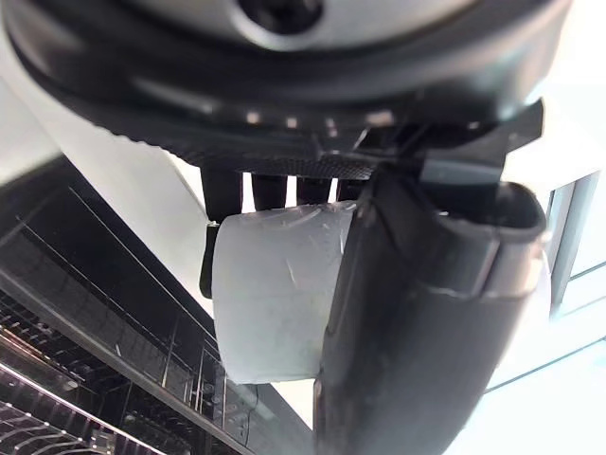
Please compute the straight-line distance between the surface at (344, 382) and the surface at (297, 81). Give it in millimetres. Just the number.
66
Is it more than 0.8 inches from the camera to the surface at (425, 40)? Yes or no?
Yes.
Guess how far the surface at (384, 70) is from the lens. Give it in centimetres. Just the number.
4.4
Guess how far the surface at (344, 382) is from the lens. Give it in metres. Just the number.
0.070
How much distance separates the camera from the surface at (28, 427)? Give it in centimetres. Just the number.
27.7
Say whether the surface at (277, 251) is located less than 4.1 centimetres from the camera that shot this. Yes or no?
No.
